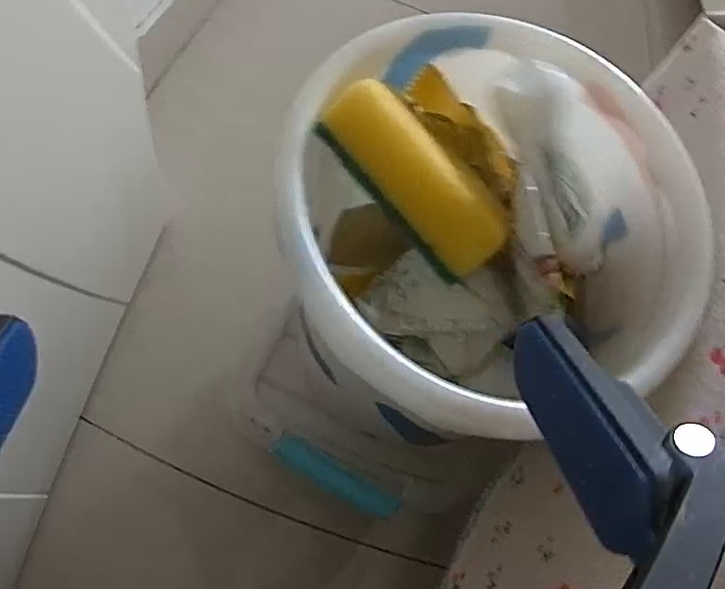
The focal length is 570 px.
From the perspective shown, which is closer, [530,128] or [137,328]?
[530,128]

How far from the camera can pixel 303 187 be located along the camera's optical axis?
20.1cm

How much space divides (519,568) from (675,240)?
0.154 meters

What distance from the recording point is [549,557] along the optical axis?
0.206 metres

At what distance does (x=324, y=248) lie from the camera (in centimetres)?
26.6

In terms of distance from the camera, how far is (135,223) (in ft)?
1.331

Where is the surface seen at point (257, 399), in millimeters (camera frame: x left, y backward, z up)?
(63, -348, -67)

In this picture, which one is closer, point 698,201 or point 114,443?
point 698,201

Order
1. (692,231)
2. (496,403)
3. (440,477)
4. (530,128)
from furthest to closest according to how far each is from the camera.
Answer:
(440,477) > (530,128) > (692,231) > (496,403)

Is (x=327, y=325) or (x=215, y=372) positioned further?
(x=215, y=372)

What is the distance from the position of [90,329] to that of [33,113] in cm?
21.3

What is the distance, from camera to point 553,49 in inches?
9.92

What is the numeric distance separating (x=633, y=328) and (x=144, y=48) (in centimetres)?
48.9

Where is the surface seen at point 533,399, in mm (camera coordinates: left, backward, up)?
(-32, -103, -21)

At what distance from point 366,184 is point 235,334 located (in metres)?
0.298

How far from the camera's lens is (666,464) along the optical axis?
72mm

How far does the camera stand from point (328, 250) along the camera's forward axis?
26.6cm

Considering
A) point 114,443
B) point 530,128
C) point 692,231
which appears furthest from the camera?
point 114,443

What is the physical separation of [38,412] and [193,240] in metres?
0.227

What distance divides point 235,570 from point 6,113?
382mm

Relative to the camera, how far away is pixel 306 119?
0.690 ft

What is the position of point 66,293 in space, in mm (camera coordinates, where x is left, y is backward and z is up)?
(179, -318, -5)

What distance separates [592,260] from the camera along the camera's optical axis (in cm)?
27.9
